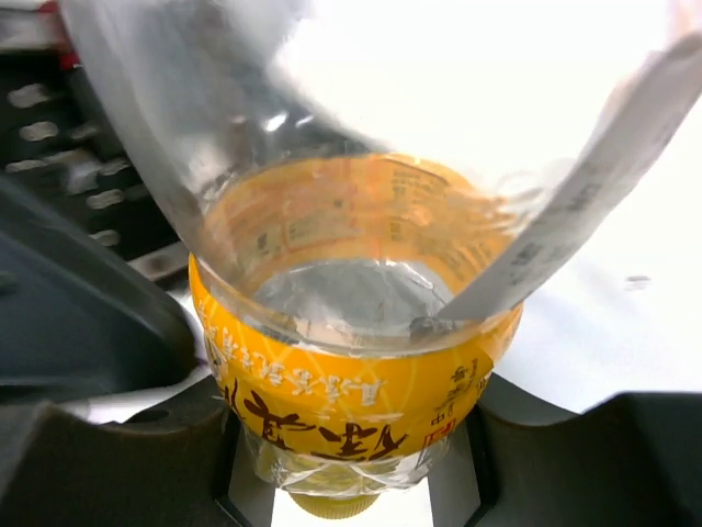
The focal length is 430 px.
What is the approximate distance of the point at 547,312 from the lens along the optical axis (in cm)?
29.5

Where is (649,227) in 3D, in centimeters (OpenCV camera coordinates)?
(18.3, -2.4, 26.6)

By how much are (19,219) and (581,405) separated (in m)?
0.30

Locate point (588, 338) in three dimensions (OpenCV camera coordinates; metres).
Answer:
(0.149, 0.046, 0.276)

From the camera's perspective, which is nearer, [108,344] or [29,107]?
[108,344]

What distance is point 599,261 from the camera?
0.28 metres

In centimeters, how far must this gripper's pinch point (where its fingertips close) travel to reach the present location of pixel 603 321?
20.1

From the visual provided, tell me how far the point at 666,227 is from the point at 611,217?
0.03 m

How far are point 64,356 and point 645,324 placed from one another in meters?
0.29

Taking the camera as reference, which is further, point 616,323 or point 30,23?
point 616,323

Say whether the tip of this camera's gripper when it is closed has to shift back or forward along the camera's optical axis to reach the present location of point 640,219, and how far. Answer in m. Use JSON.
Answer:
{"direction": "forward", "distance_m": 0.122}

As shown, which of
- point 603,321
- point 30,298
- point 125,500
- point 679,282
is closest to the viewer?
point 125,500

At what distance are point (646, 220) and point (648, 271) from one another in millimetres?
33

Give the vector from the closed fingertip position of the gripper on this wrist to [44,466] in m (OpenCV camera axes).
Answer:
(-0.022, -0.008, -0.116)

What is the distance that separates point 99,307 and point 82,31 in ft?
0.39

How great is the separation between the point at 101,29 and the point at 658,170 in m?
0.30

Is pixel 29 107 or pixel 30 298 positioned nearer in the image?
pixel 30 298

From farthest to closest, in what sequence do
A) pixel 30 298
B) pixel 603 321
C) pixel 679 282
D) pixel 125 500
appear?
pixel 603 321
pixel 679 282
pixel 30 298
pixel 125 500

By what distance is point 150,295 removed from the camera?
78mm

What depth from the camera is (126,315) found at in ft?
0.25

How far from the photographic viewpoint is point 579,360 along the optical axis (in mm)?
276

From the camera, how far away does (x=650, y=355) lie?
252 millimetres

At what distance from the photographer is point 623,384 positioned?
10.14 inches

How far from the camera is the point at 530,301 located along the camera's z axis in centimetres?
30.5

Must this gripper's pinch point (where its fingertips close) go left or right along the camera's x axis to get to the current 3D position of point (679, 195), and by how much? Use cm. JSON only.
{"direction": "right", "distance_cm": 19.8}

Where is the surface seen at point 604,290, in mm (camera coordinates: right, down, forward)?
(160, 15, 275)

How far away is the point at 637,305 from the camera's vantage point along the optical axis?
0.857 feet
